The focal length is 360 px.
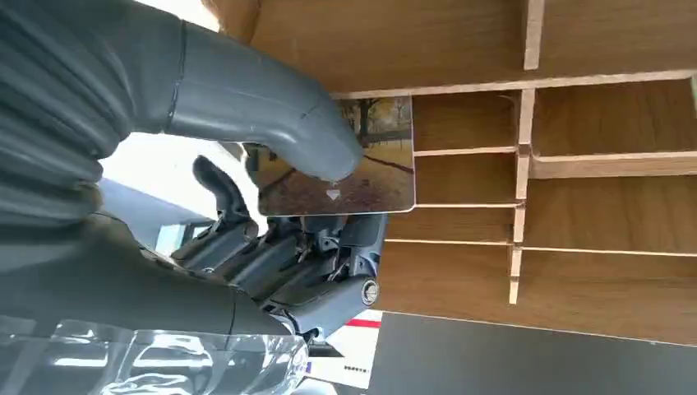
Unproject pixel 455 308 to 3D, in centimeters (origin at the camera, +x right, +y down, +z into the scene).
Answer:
(6.6, 6.6, 21.9)

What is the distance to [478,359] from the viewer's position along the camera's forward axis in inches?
11.04

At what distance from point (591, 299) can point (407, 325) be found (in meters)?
0.162

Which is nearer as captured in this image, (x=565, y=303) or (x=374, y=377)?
(x=565, y=303)

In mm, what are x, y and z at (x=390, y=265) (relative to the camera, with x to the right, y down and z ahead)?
(29, 45, 250)

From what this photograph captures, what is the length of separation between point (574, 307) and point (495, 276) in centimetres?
4.4

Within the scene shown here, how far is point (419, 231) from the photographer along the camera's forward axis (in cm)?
19.7

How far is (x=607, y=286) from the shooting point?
0.190 metres

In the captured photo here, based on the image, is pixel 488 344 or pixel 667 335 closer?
pixel 667 335

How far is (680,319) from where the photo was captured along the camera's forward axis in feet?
0.564

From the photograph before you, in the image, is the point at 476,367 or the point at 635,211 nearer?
the point at 635,211

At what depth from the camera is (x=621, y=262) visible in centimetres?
19.4

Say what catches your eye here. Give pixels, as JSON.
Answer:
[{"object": "picture card", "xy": [374, 168]}, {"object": "wooden compartment box", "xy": [525, 123]}]

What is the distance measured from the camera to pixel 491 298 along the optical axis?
0.213 meters

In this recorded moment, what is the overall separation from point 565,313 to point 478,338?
108 millimetres

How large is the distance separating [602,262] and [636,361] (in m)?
0.102

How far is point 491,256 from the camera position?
224 millimetres

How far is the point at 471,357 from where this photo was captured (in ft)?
0.929
